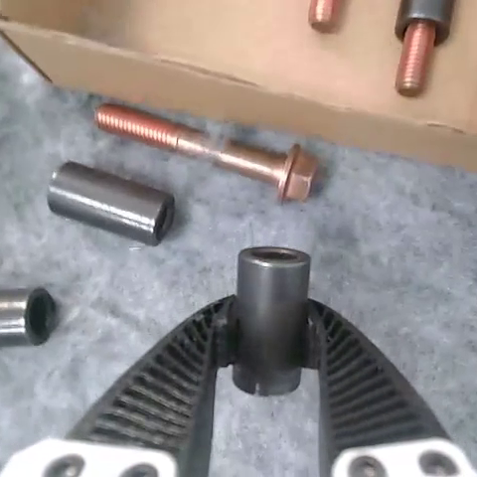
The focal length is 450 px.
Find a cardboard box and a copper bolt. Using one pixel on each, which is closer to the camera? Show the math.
Cardboard box: pixel (246, 62), depth ≈ 16.2 cm
Copper bolt: pixel (291, 171), depth ≈ 14.0 cm
Depths: 14.0 < 16.2
Closer to the camera: copper bolt
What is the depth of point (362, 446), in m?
0.081
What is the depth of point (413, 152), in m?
0.151
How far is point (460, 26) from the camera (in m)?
0.169
